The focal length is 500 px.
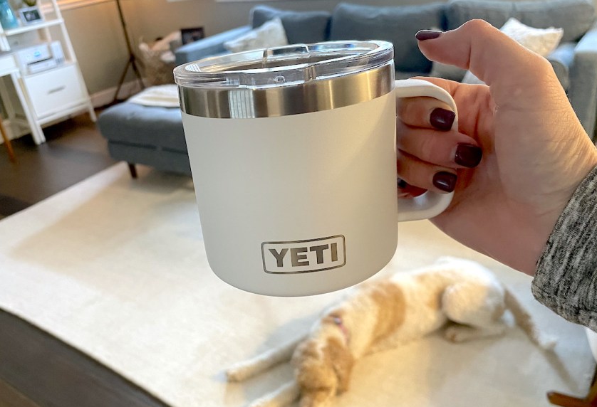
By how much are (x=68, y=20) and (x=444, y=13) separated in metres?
3.41

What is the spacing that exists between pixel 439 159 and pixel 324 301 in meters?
1.36

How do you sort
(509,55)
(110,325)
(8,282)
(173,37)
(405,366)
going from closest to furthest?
(509,55)
(405,366)
(110,325)
(8,282)
(173,37)

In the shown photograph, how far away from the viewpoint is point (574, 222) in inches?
22.3

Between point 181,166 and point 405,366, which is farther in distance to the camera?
point 181,166

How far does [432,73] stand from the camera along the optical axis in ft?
8.42

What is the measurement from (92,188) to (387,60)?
9.71ft

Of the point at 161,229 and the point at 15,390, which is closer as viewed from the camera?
the point at 15,390

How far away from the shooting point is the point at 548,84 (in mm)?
570

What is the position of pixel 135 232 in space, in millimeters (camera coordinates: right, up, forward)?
(-828, -146, 2531)

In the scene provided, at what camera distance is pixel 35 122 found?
393 cm

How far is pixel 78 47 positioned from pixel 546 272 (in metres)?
4.88

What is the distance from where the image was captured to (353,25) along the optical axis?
9.71ft

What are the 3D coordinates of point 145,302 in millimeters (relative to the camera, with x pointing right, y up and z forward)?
(-616, -401, 2013)

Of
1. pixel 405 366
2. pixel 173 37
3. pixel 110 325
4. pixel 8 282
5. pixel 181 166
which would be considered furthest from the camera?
pixel 173 37

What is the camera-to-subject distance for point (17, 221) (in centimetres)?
281

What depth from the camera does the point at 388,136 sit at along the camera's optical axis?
0.46m

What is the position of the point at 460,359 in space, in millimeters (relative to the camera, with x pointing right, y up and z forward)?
(520, -502, 1595)

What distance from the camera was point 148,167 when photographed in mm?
3247

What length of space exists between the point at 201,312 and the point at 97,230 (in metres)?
1.01

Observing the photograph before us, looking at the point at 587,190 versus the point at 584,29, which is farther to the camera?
the point at 584,29

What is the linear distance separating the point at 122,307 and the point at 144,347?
0.94 feet

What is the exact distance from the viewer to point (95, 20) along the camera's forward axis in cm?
471
